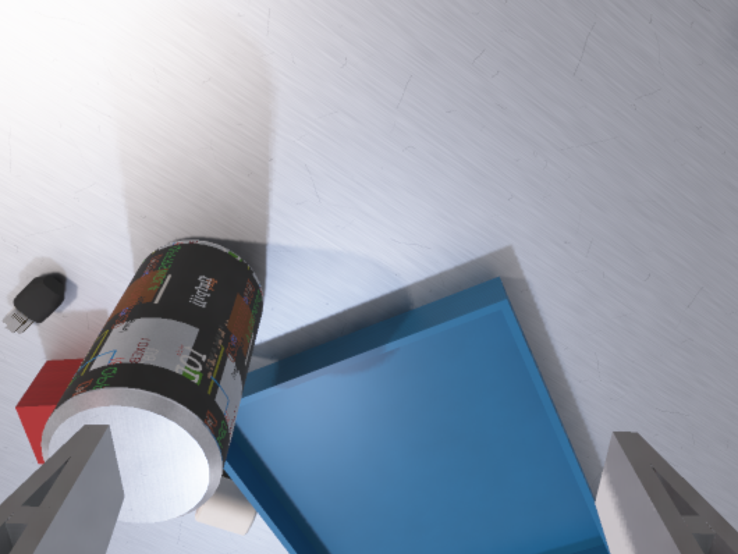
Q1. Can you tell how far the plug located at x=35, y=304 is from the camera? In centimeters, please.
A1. 34.4

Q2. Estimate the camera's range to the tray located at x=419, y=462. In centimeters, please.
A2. 41.1

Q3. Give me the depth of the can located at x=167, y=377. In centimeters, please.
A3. 24.9

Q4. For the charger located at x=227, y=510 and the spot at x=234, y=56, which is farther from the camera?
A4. charger located at x=227, y=510

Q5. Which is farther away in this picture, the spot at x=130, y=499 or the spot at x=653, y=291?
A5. spot at x=653, y=291

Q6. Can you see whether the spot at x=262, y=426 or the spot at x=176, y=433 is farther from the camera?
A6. spot at x=262, y=426

